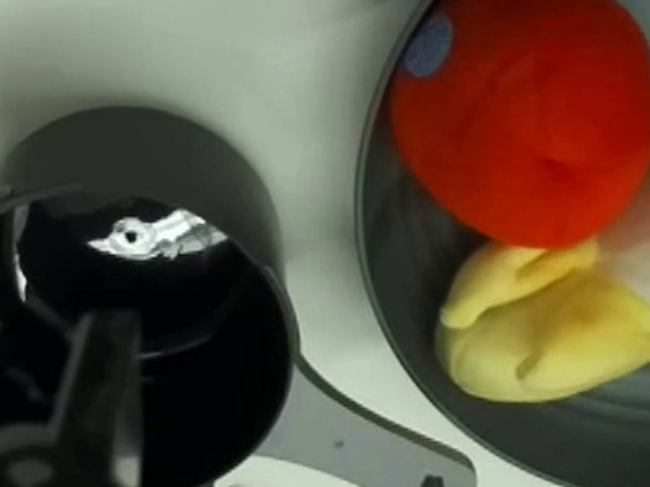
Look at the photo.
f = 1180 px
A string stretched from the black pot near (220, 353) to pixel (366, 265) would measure 0.062 m.
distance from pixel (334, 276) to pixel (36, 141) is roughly 0.119 m
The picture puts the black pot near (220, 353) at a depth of 0.410 m.
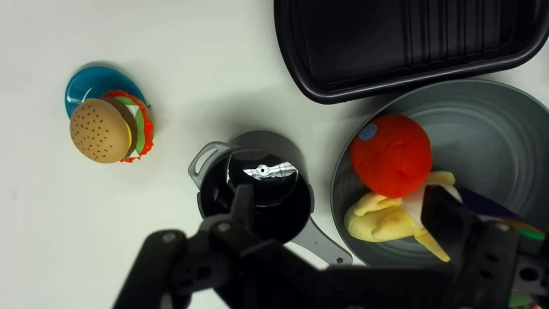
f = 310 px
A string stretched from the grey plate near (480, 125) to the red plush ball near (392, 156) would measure 0.130 m.
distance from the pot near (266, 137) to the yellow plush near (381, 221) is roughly 0.151 m
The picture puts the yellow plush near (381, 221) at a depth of 0.333 m.
